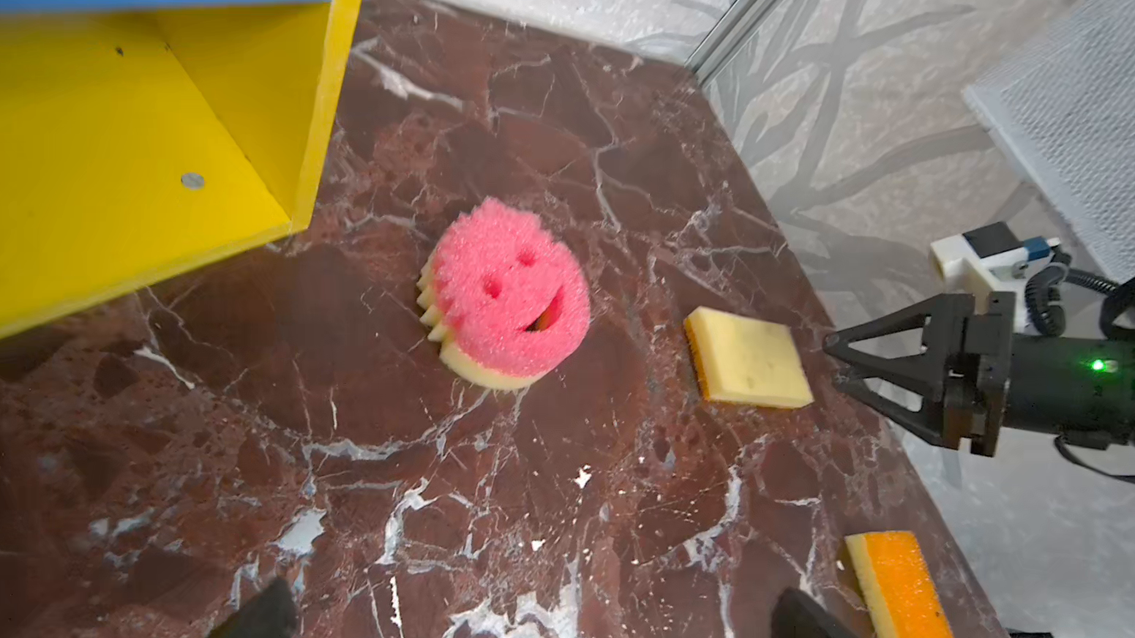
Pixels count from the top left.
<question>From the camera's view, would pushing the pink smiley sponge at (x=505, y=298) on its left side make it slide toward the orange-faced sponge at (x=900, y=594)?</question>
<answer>yes</answer>
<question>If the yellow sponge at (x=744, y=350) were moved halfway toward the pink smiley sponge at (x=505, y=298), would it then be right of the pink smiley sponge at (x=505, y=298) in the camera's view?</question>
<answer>yes</answer>
